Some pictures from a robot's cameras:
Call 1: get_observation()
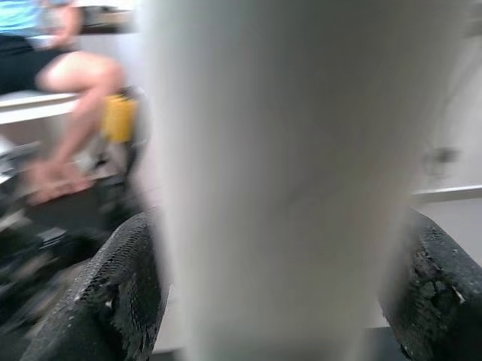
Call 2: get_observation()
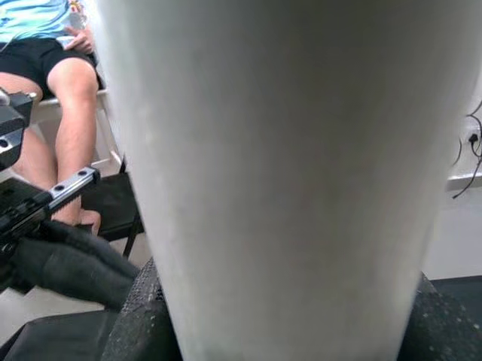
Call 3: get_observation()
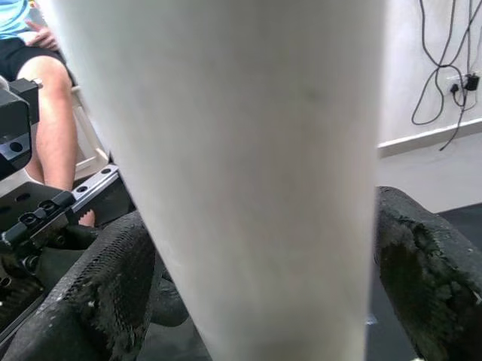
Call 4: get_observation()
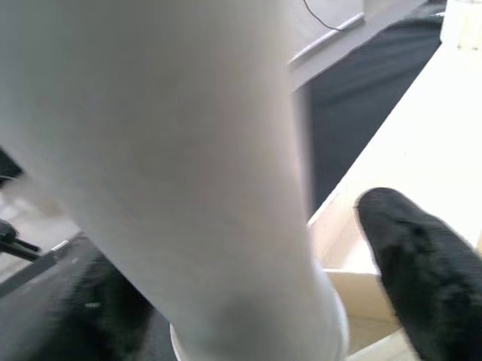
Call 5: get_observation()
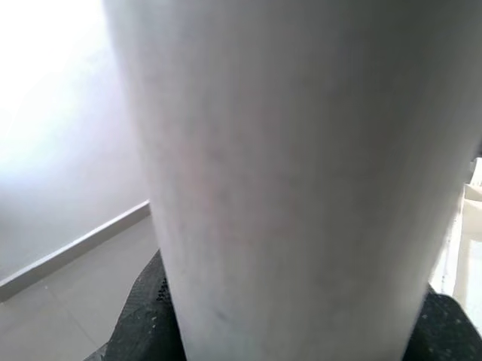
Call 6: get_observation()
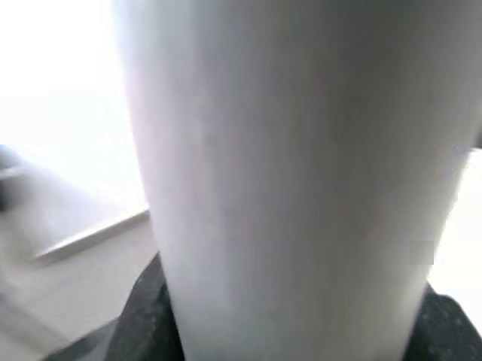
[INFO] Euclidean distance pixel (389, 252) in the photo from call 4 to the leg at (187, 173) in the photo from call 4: 54 millimeters
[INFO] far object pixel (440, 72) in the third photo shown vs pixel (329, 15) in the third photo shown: pixel (440, 72) in the third photo shown
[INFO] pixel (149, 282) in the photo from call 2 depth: 67 millimeters
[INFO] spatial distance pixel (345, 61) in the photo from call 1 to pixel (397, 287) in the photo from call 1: 53 millimeters
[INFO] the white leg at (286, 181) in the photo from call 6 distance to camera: 48 millimeters
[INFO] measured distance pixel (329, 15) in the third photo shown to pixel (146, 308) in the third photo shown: 70 millimeters
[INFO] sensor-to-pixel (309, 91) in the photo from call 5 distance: 42 millimeters
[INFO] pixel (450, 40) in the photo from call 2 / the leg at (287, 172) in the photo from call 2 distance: 29 millimeters
